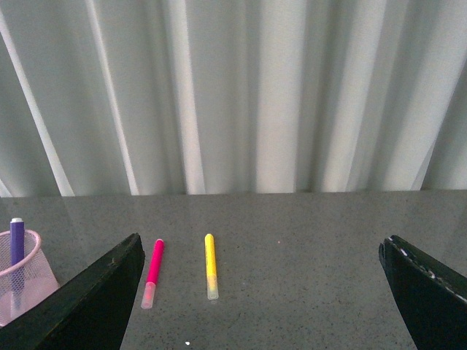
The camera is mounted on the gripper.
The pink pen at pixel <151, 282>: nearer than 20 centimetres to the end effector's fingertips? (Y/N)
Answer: N
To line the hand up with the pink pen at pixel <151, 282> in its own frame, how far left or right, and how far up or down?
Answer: left by 13.1 centimetres and down by 28.0 centimetres
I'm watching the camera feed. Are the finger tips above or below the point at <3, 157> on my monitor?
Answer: below
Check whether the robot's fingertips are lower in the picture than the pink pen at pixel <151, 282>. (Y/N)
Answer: N
